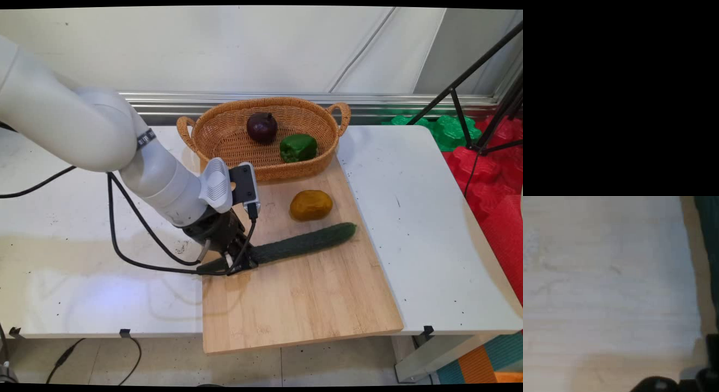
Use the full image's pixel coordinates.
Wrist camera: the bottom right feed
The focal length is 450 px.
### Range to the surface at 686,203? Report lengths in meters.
The surface at 686,203 sits about 0.217m away.

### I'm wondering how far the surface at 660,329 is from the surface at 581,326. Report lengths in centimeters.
Approximately 3.8cm.

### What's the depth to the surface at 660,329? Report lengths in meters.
0.213m, roughly.

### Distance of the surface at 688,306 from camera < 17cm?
No

